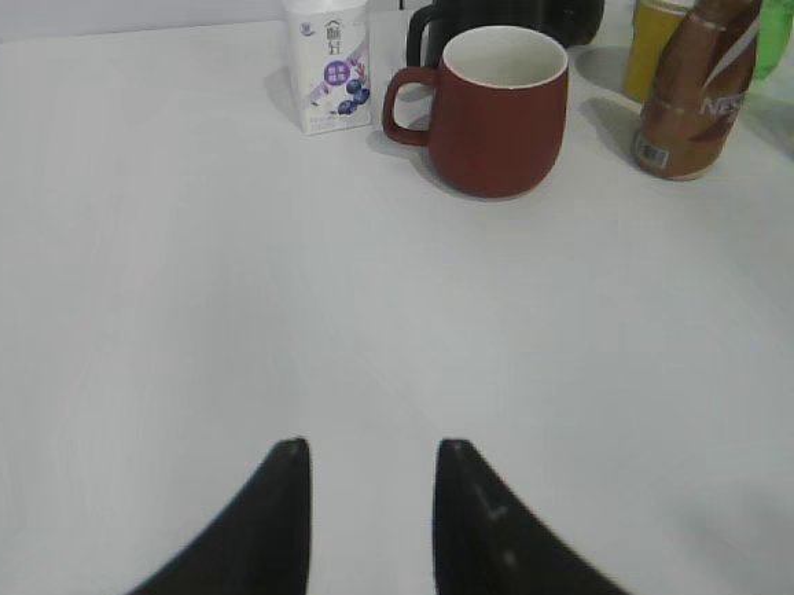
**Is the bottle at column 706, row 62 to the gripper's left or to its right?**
Right.

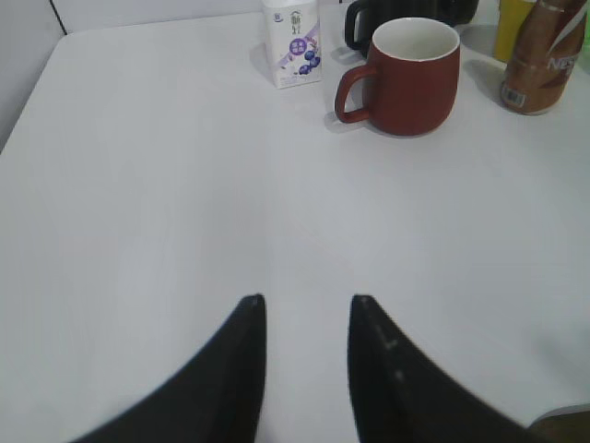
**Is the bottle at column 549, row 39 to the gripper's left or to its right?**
Right.

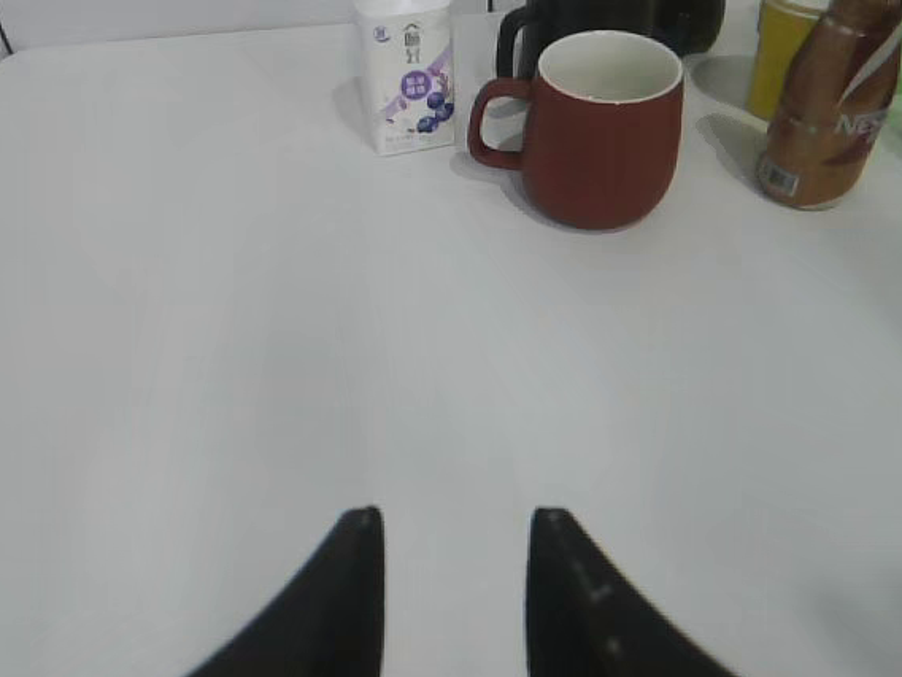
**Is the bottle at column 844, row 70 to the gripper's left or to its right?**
Right.

